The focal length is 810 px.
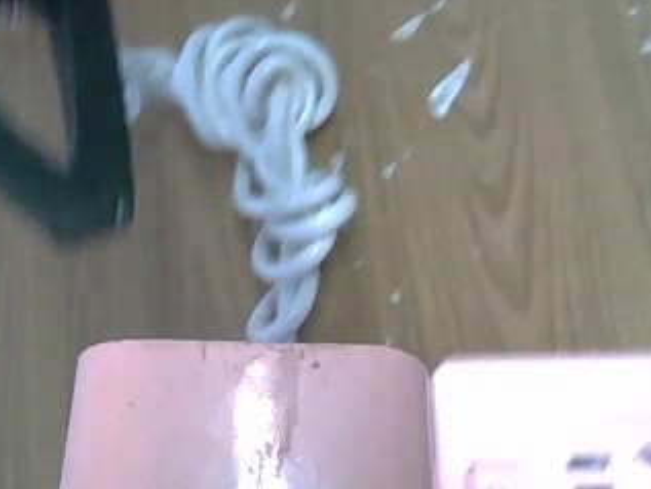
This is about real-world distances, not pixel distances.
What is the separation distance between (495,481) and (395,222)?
15.1 cm

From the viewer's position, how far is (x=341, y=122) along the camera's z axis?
33.6 cm

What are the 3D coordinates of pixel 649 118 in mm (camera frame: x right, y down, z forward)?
(104, -40, 276)

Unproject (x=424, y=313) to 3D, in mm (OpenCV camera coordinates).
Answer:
(35, 25, 296)

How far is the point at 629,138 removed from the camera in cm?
27.8

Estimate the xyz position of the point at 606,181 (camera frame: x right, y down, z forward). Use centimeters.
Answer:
(9.1, -2.0, 27.8)

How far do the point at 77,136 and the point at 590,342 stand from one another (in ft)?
0.61

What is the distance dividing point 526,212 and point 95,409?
0.22 metres

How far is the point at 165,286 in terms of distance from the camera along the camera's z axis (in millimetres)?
360

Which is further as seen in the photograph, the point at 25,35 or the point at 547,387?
the point at 25,35

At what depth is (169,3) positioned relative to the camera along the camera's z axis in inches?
15.92

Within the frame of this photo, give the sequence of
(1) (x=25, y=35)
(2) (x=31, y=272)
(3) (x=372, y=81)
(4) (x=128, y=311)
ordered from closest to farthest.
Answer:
(3) (x=372, y=81) → (4) (x=128, y=311) → (2) (x=31, y=272) → (1) (x=25, y=35)

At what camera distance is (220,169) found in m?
0.36

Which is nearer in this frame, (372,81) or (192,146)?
(372,81)

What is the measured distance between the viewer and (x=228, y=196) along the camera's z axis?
355mm

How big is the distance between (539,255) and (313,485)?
21.4cm

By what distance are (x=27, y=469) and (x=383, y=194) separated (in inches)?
8.60

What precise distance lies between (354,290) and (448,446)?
0.459 feet

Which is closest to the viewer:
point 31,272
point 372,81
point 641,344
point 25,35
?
point 641,344

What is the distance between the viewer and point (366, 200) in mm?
320

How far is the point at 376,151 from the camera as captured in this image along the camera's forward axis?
0.32 metres

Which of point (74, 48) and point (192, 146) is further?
point (192, 146)

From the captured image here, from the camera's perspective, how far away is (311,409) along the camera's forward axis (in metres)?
0.09
